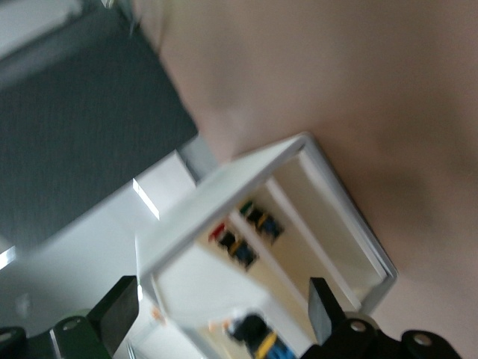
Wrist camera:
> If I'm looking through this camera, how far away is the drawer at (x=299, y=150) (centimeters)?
~40.8 centimeters
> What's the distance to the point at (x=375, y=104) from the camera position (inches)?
~11.5 inches
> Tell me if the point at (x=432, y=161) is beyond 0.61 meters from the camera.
No
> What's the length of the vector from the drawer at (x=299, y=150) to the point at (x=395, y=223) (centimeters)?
~16.4 centimeters
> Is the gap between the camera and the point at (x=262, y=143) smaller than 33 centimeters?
No
